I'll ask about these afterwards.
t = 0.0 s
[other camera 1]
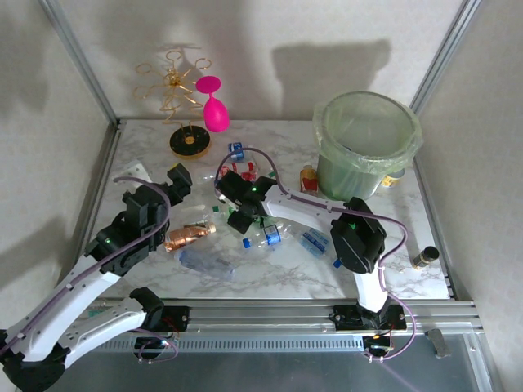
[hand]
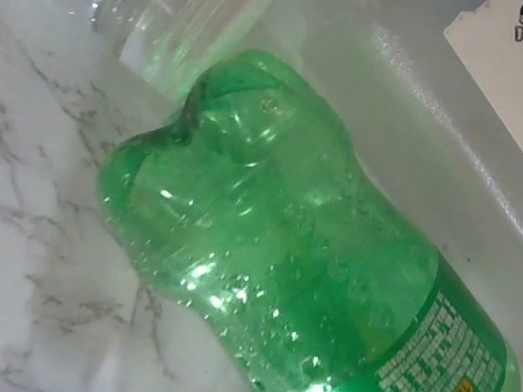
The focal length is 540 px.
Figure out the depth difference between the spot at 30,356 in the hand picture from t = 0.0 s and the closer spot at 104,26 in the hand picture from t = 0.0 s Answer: About 3.7 centimeters further away.
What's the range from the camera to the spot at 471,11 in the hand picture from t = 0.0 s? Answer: 11.4 centimeters from the camera.
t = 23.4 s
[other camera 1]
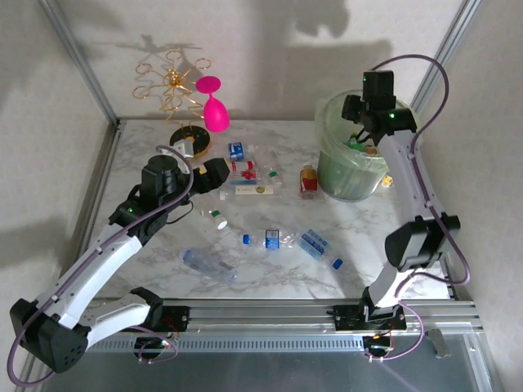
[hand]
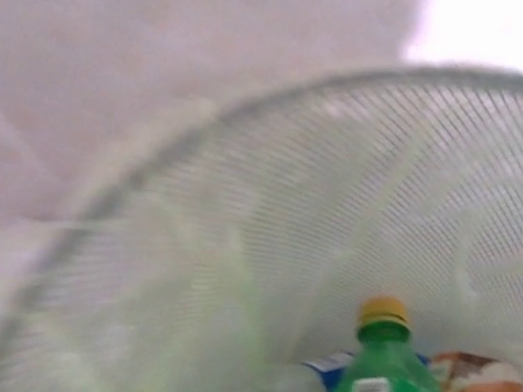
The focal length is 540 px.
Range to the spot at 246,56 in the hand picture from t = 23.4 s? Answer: Its depth is about 40.3 centimeters.
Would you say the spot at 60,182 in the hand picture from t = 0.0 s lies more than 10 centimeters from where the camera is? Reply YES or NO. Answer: YES
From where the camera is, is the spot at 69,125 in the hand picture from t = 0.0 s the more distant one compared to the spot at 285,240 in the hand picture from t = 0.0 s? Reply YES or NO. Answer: YES
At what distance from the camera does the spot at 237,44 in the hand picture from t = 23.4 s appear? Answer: The camera is 39.3 centimeters from the spot at 237,44 in the hand picture from t = 23.4 s.
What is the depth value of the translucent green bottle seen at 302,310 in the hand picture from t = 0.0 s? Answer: 11.4 centimeters from the camera.
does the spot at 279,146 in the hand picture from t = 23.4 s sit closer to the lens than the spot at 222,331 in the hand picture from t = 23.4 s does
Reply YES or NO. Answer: YES
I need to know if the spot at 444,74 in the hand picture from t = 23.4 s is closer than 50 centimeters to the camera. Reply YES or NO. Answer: YES
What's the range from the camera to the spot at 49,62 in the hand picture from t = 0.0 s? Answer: Estimated at 15.5 centimeters.
